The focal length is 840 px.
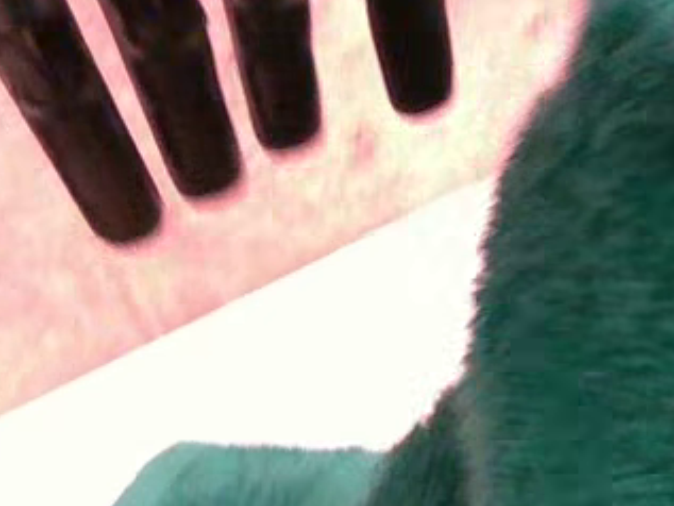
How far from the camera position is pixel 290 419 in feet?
1.269

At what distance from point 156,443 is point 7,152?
0.257 meters

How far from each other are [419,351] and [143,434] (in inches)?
6.03

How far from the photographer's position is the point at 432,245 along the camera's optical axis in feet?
1.935

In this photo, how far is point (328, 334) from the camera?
1.598ft

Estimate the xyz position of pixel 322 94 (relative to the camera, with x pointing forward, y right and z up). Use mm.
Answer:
(673, -10, 122)

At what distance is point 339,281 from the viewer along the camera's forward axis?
0.587m

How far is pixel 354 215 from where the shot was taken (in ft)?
2.272

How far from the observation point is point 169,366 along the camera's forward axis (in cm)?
54.8

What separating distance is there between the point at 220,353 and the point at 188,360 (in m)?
0.025

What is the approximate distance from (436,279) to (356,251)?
0.505ft

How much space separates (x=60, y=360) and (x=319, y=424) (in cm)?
29.7

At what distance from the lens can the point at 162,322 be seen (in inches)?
24.84

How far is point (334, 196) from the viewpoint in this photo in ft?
2.242

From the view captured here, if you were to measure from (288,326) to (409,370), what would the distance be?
155mm

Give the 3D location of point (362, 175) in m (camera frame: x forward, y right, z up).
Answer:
(0.692, 0.022, 0.062)

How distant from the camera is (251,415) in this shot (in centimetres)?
41.1

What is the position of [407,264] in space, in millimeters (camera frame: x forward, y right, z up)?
(566, 48, -9)
